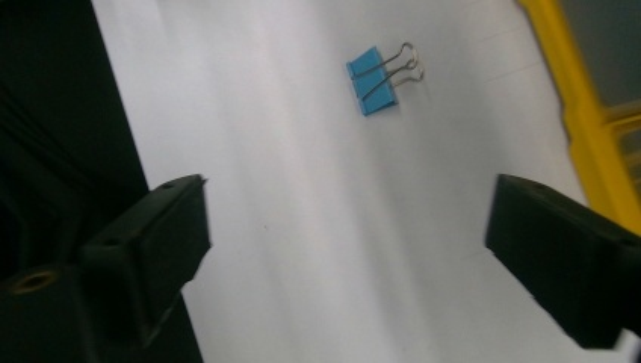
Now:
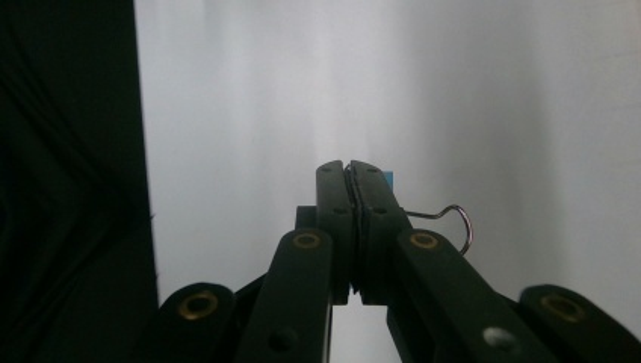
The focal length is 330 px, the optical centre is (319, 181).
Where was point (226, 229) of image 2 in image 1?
[212, 185]
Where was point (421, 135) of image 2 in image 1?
[346, 85]
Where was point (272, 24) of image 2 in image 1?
[217, 20]
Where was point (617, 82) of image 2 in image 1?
[476, 22]
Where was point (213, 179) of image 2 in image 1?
[194, 148]
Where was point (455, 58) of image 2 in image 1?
[361, 23]
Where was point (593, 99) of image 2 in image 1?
[462, 36]
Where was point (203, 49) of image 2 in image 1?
[165, 48]
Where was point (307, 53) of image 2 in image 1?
[249, 38]
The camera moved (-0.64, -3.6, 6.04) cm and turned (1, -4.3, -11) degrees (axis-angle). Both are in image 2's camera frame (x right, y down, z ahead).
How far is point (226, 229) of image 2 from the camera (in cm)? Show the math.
Match in image 1: (212, 185)
Lens distortion: small
With the camera's turn undone = (212, 185) rotated by (-1, 4.3, 11) degrees = (239, 173)
Disparity in y = 173 − 229 = -56 px
Pixels from centre = 173 − 181 = -8 px
Depth = (focal length × move down − pixels from centre × move ahead) ÷ disparity = (330 × (-3.6) − (-8) × 6.04) ÷ (-56) = (-1188 − (-48.32)) ÷ (-56) = -1139.68 ÷ (-56) = 20.4 cm
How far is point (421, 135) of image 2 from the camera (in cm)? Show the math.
Match in image 1: (346, 85)
Lens distortion: small
With the camera's turn undone = (346, 85) rotated by (-1, 4.3, 11) degrees = (388, 99)
Disparity in y = 99 − 135 = -36 px
Pixels from centre = 99 − 181 = -82 px
Depth = (focal length × move down − pixels from centre × move ahead) ÷ disparity = (330 × (-3.6) − (-82) × 6.04) ÷ (-36) = (-1188 − (-495.28)) ÷ (-36) = -692.72 ÷ (-36) = 19.2 cm
